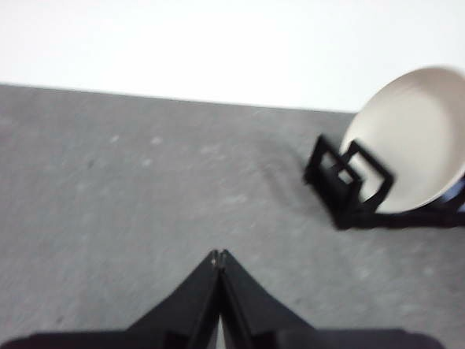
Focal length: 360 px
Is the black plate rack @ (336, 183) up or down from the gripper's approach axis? It's down.
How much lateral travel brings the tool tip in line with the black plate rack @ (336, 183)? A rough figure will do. It comes to 16 centimeters to the right.
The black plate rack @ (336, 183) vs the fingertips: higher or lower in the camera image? The black plate rack @ (336, 183) is higher in the camera image.
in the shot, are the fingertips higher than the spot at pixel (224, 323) Yes.
